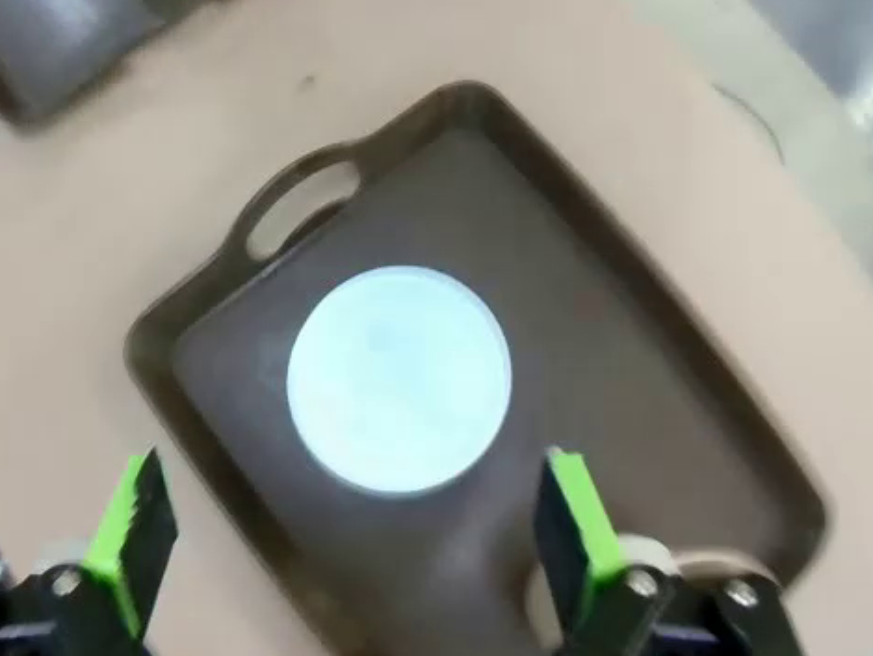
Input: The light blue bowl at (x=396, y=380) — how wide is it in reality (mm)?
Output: About 116 millimeters.
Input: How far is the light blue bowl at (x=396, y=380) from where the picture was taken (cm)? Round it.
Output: The light blue bowl at (x=396, y=380) sits about 34 centimeters away.
